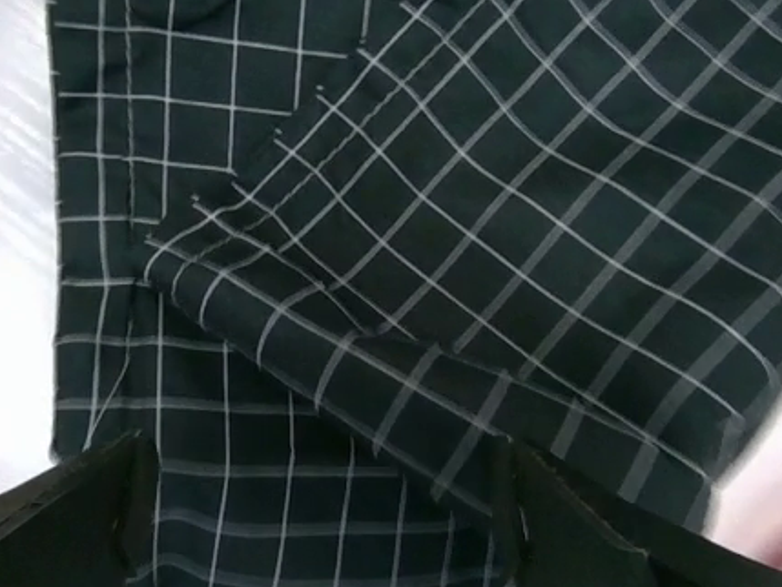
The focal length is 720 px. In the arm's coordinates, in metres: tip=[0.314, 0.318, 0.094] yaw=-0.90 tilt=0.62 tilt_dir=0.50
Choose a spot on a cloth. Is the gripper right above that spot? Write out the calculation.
Cloth: at (442, 201)
Spot straight below the gripper: (313, 421)
Error right in the image ≈ 0.038 m
Error up in the image ≈ 0.049 m
Image right, in the arm's axes = (cos(yaw), sin(yaw)) = (cos(-0.90), sin(-0.90)) = (0.622, -0.783)
Image up, in the arm's axes = (-sin(yaw), cos(yaw)) = (0.783, 0.622)
Move = error right * image right + error up * image up = 0.038 * (0.622, -0.783) + 0.049 * (0.783, 0.622) = (0.062, 0.001) m
Goal = tip + move = (0.314, 0.318) + (0.062, 0.001) = (0.376, 0.319) m
Length of the move = sqrt(0.062^2 + 0.001^2) = 0.062 m
Lined up (within 0.02 m)? 0.062 >= 0.02, so no
